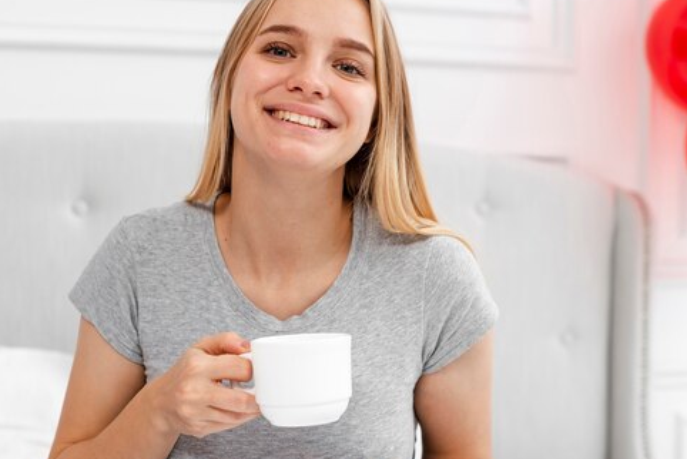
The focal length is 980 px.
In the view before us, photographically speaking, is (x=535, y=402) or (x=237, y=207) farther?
(x=535, y=402)

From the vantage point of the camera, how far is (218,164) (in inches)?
48.0

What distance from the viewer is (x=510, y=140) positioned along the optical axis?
2011mm

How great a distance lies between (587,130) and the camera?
2058mm

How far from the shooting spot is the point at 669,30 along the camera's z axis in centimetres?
193

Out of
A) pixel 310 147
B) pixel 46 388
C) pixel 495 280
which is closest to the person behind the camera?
pixel 310 147

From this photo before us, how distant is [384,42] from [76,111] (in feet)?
2.70

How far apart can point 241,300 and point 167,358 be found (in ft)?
0.34

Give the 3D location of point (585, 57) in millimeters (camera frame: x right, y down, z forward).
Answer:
(505, -359, 2048)

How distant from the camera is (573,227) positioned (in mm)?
1906

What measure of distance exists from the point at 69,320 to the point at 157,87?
1.49ft

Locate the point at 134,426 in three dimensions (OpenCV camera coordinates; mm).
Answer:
(-215, 203, 1017)

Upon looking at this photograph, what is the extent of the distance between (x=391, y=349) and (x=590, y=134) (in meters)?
1.10

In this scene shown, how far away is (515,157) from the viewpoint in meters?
1.97

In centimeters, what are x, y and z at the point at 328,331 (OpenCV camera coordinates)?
(-2, 12, 111)

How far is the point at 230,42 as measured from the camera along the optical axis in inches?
45.9

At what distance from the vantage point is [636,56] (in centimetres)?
208

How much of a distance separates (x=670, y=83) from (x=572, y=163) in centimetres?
25

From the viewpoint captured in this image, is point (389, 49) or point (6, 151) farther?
point (6, 151)

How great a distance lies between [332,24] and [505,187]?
0.85 meters

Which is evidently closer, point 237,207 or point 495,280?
point 237,207

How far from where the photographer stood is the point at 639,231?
189 cm

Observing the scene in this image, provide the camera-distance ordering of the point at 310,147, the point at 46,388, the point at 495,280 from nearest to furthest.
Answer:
the point at 310,147 → the point at 46,388 → the point at 495,280
